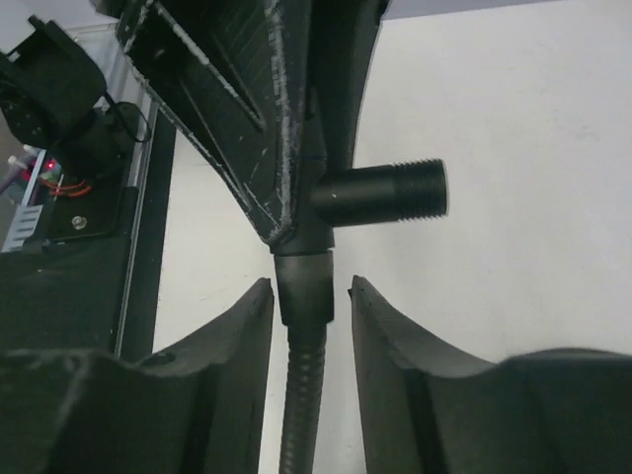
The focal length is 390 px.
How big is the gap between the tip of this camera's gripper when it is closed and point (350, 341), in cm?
18.6

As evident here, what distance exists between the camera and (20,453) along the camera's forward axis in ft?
0.098

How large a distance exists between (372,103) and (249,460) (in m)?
0.452

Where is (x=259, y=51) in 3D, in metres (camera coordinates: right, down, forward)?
(-0.017, -0.054, 0.109)

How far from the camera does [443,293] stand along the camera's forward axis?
0.339 metres

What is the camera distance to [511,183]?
1.315 ft

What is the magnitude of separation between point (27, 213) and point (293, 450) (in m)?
0.420

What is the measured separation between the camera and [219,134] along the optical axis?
12.7 centimetres

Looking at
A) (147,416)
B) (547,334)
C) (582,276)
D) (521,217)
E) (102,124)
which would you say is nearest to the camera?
(147,416)

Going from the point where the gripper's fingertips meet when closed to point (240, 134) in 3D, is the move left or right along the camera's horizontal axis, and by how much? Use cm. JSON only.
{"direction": "left", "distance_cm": 2.3}

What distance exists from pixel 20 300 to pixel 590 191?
1.853ft

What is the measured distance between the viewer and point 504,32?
1.781 ft

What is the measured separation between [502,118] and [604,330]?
0.260m

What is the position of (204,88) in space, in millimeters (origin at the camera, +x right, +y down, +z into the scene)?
(-37, -50, 125)

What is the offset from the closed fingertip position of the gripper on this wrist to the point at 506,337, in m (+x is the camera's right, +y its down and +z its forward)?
(0.158, 0.061, 0.167)

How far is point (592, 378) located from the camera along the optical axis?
0.109ft

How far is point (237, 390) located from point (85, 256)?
0.363 meters

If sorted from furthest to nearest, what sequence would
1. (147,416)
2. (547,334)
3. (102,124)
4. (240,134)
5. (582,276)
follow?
(102,124), (582,276), (547,334), (240,134), (147,416)

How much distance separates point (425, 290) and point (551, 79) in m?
0.351

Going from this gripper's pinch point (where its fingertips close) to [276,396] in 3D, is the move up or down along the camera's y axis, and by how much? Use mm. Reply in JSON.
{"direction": "down", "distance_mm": 103}

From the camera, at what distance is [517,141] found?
431mm

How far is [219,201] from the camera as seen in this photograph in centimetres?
40.8

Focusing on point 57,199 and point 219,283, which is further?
point 57,199

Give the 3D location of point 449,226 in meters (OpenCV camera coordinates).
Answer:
(0.130, -0.015, 0.377)

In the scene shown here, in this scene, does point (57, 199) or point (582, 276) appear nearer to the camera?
point (582, 276)

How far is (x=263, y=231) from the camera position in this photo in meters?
0.127
